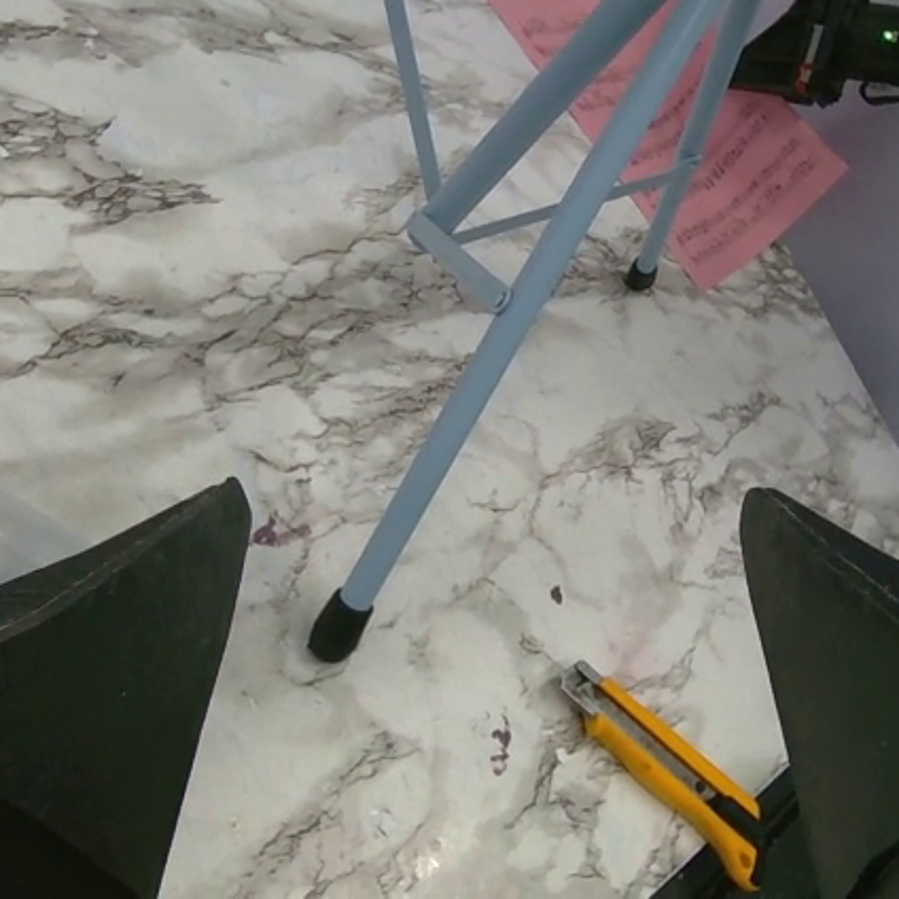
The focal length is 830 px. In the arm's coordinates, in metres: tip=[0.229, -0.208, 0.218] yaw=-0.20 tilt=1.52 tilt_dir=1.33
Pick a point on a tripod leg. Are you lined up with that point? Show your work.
Tripod leg: at (338, 632)
Where the gripper would land if lowered vertically: (151, 739)
Error right in the picture ≈ 0.053 m
Error up in the picture ≈ 0.043 m
Picture right, in the arm's axes = (cos(yaw), sin(yaw)) = (cos(-0.20), sin(-0.20)) = (0.980, -0.199)
Picture up, in the arm's axes = (-sin(yaw), cos(yaw)) = (0.199, 0.980)
Move = error right × picture right + error up × picture up = 0.053 × (0.980, -0.199) + 0.043 × (0.199, 0.980) = (0.060, 0.032) m
New position = tip + move = (0.229, -0.208) + (0.060, 0.032) = (0.289, -0.176) m
Length of the move = √(0.060² + 0.032²) = 0.068 m
Lined up (within 0.02 m)? 0.068 ≥ 0.02, so no
